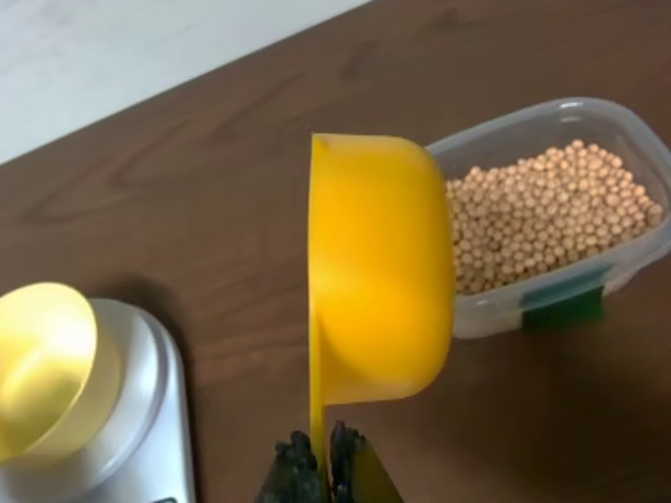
Q: Whats the length of the yellow scoop at (379, 220)
In meters, please. Reply in plain English.
A: In the real world, the longest dimension of the yellow scoop at (379, 220) is about 0.049 m.
Q: Compute the depth of the yellow scoop at (379, 220) in camera coordinates. In meters, please. Reply in plain English.
A: The yellow scoop at (379, 220) sits 0.099 m from the camera.
